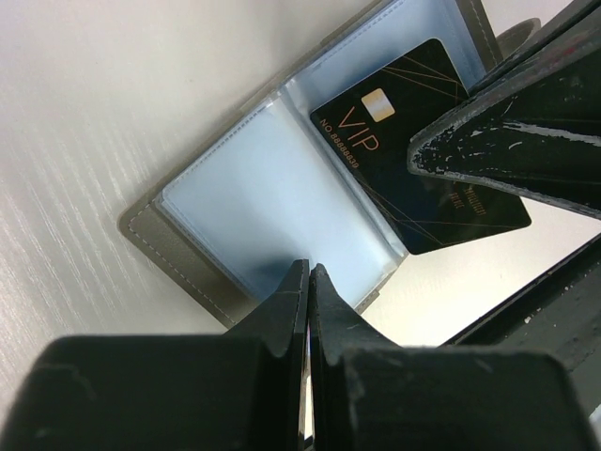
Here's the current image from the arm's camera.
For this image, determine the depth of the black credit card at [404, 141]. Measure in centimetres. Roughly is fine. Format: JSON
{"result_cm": 14}
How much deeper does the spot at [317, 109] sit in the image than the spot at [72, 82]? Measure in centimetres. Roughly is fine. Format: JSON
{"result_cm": 3}
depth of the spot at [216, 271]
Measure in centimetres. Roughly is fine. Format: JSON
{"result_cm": 14}
